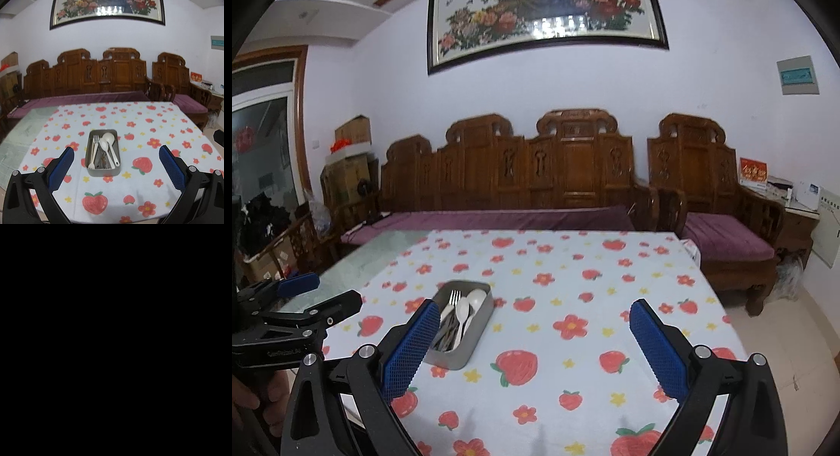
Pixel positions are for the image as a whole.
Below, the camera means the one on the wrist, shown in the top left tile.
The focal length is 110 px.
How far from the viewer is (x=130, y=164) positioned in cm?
36.6

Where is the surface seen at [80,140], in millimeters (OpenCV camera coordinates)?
(-154, 140, 492)

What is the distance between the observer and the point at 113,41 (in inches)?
50.37

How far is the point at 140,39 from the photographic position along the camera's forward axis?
1.253 m

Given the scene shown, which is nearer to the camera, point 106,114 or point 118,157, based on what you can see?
point 118,157

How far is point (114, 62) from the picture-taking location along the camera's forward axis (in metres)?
1.382

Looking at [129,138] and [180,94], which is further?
[180,94]

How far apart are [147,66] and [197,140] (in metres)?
1.304

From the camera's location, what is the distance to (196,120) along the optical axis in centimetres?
101.9

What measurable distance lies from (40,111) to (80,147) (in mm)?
624

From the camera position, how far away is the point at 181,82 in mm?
1414

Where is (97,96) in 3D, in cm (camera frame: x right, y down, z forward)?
(-18.0, -19.5, 133.8)

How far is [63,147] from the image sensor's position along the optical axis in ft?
1.483

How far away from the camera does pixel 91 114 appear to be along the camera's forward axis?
724 millimetres

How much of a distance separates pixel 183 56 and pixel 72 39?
5.883 feet

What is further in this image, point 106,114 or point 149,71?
point 149,71

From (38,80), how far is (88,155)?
1.698 m
